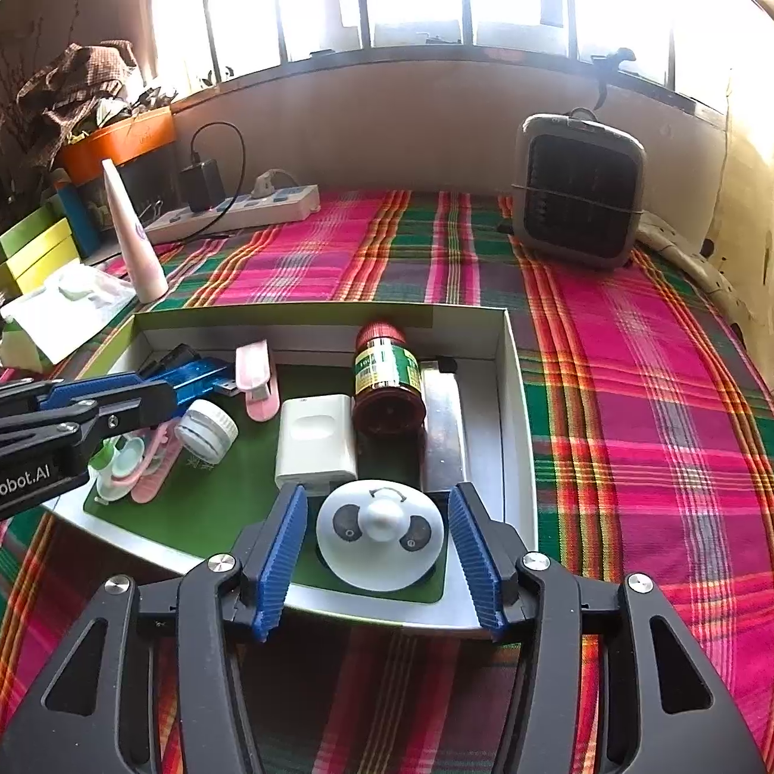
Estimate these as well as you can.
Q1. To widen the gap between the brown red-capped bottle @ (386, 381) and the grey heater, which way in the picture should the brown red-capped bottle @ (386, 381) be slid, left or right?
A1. left

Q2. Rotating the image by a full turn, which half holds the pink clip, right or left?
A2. left

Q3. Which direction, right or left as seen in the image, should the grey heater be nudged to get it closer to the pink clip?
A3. left

